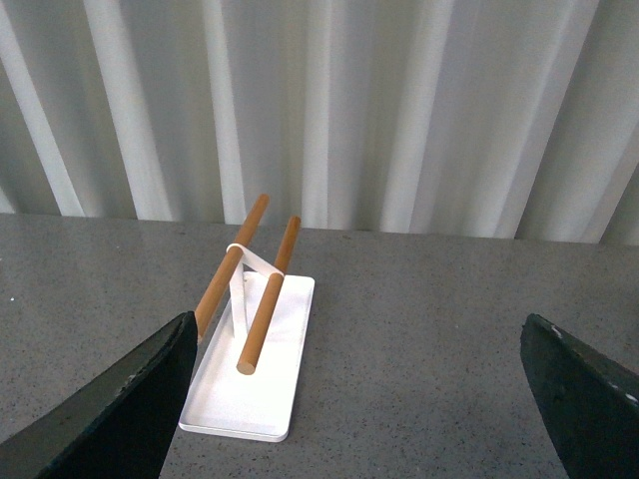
Query: point (261, 334) further than 200 millimeters from cam
Return JSON.
Result: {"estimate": true}
Query: How much distance separates the camera from the desktop located at (398, 338)? Use mm. Roughly is fine. Return JSON.
Result: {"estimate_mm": 489}
Query: The desktop located at (398, 338) and point (198, 69): distance? Use mm. Roughly is fine. Return JSON.
Result: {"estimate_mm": 483}
Query: Please tell me the depth of point (636, 315) as seen from the camera. Use mm. Roughly is fine. Return JSON.
Result: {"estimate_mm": 548}
